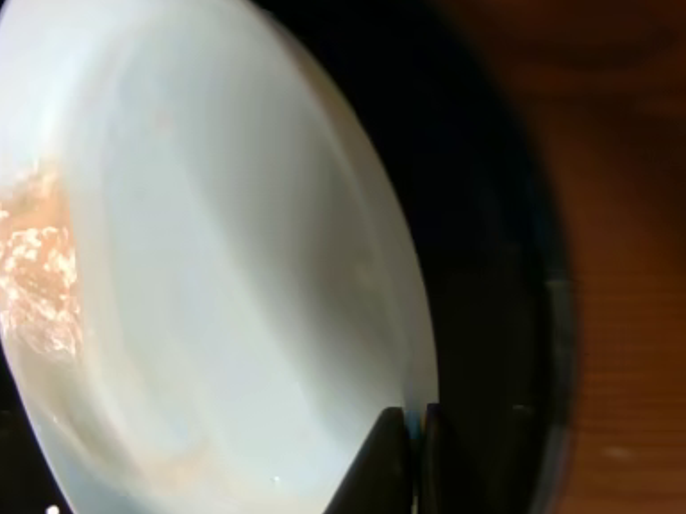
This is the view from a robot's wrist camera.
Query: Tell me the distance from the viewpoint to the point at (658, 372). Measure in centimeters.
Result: 22.8 cm.
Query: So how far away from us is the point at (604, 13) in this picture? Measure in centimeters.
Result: 21.4 cm.
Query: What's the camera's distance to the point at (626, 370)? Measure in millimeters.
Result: 228 mm.
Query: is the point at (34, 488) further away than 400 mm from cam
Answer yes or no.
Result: No.
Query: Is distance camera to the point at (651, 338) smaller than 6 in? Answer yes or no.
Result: No.
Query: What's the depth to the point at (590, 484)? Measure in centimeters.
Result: 23.3 cm.
